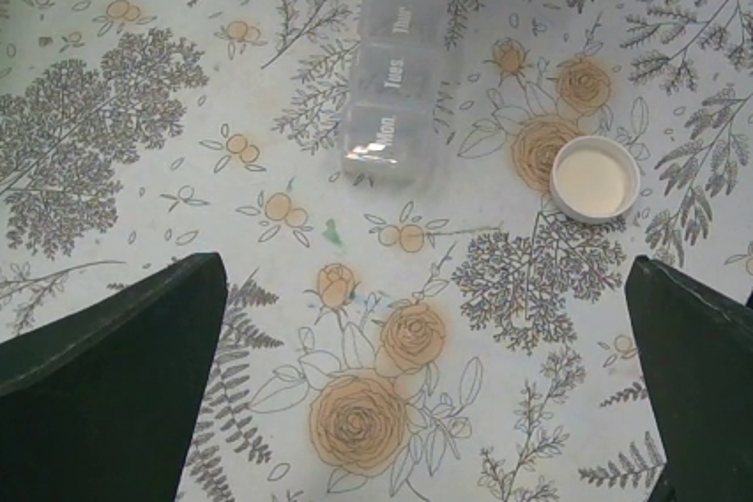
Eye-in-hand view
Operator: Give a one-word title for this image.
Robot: Tabletop
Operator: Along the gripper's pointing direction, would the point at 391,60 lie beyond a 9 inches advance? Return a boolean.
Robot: False
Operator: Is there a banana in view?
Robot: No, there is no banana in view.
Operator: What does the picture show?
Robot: A gripper's two dark jaws reach over a floral-patterned surface holding a clear pill organizer and a small round white lid or cap.
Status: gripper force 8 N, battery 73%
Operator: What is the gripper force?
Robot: The gripper force is 8 N.
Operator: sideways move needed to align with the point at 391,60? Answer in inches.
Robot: Left: 0.7 inches.
